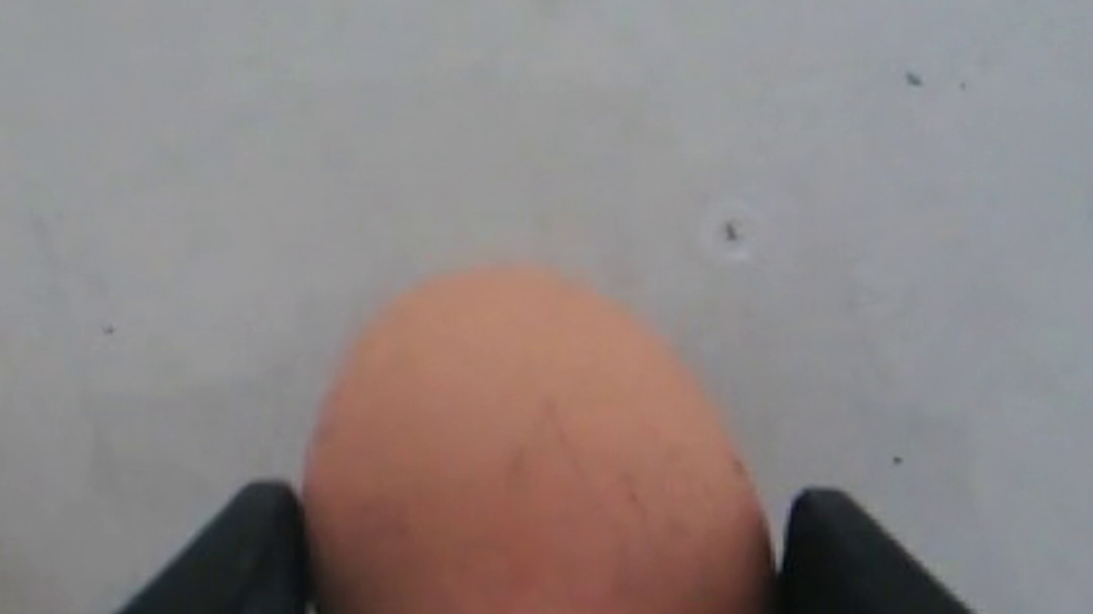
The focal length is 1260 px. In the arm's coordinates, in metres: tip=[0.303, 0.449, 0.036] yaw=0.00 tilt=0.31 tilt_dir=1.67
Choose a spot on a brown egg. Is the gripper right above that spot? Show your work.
Brown egg: at (536, 576)
Spot straight below the gripper: (545, 577)
Error right in the picture ≈ 0.000 m
Error up in the picture ≈ 0.005 m
Picture right, in the arm's axes = (cos(yaw), sin(yaw)) = (cos(0.00), sin(0.00)) = (1.000, 0.000)
Picture up, in the arm's axes = (-sin(yaw), cos(yaw)) = (0.000, 1.000)
Move = error right × picture right + error up × picture up = 0.000 × (1.000, 0.000) + 0.005 × (0.000, 1.000) = (0.000, 0.005) m
Target = tip + move = (0.303, 0.449) + (0.000, 0.005) = (0.303, 0.454) m
Distance to move = √(0.000² + 0.005²) = 0.005 m
Lined up (within 0.02 m)? 0.005 < 0.02, so yes
